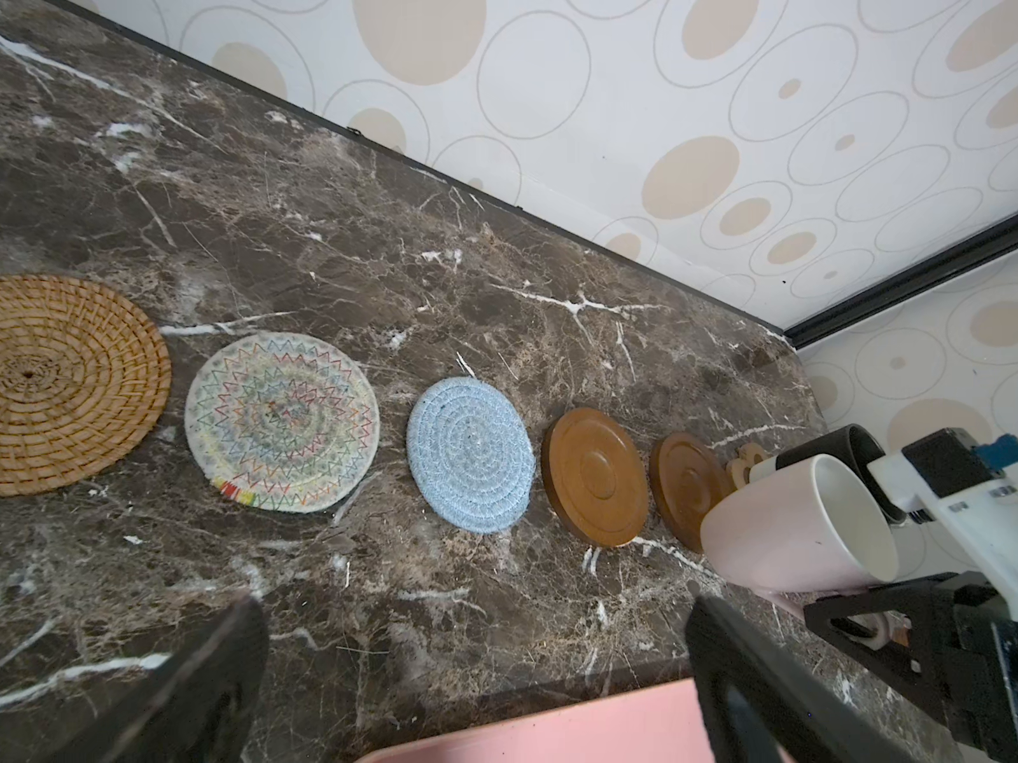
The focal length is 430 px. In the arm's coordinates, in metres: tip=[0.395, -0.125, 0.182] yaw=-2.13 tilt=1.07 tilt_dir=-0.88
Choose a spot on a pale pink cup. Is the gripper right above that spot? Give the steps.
Pale pink cup: at (791, 528)
Spot straight below the gripper: (308, 642)
Gap right in the picture ~ 0.282 m
Gap up in the picture ~ 0.061 m
Picture right, in the arm's axes = (cos(yaw), sin(yaw)) = (cos(-2.13), sin(-2.13)) = (-0.531, -0.848)
Picture up, in the arm's axes = (-sin(yaw), cos(yaw)) = (0.848, -0.531)
Move = gap right * picture right + gap up * picture up = 0.282 * (-0.531, -0.848) + 0.061 * (0.848, -0.531) = (-0.098, -0.272) m
Goal = tip + move = (0.395, -0.125) + (-0.098, -0.272) = (0.297, -0.397) m
Distance to move = sqrt((-0.098)**2 + (-0.272)**2) = 0.289 m
Lined up (within 0.02 m)? 0.289 >= 0.02, so no
